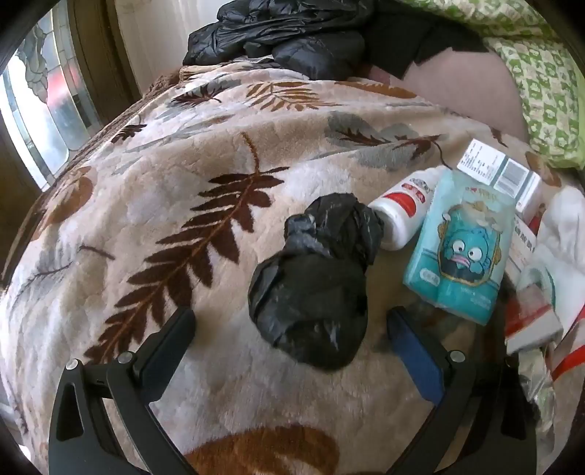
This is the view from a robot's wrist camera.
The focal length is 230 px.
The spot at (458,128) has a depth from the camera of 0.22 metres.
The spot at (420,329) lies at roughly 0.08 metres from the camera.
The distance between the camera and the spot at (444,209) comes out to 0.10 metres.
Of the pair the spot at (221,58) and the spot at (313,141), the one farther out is the spot at (221,58).
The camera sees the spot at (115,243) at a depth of 0.12 metres.
